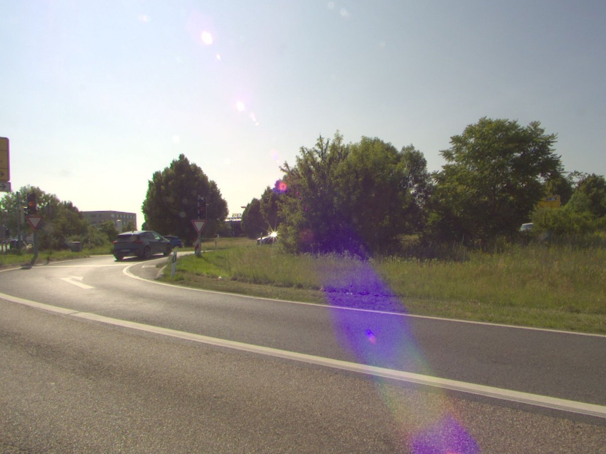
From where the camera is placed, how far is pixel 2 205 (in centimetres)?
6075

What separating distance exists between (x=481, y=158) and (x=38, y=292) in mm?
28225

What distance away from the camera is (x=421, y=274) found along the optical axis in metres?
12.9

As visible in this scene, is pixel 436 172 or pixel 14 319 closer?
pixel 14 319

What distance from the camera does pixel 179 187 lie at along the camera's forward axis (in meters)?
46.6

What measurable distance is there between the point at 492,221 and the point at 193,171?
33937 millimetres

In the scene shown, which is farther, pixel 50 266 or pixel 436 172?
pixel 436 172

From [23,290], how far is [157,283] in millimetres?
3487

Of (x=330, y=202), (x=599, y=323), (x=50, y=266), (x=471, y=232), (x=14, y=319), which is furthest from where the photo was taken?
(x=471, y=232)

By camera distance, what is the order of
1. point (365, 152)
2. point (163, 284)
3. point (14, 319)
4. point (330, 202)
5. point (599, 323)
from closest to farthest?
point (599, 323) → point (14, 319) → point (163, 284) → point (365, 152) → point (330, 202)

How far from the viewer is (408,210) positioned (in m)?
28.5

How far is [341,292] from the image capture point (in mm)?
11372

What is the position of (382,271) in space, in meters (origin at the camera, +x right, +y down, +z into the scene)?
(2.79, 1.49, 14.22)

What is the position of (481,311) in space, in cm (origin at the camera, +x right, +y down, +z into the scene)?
(365, 166, 823)

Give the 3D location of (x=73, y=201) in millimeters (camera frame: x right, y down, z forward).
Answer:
(-42984, -4520, 79033)

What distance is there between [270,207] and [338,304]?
44477 millimetres

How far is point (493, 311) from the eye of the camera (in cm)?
836

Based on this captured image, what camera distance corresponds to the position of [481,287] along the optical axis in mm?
10499

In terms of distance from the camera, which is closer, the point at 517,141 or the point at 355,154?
the point at 355,154

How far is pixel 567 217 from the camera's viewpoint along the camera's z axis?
3668cm

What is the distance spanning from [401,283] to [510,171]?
866 inches

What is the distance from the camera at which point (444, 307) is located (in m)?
8.82

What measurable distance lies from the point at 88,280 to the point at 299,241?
37.5ft
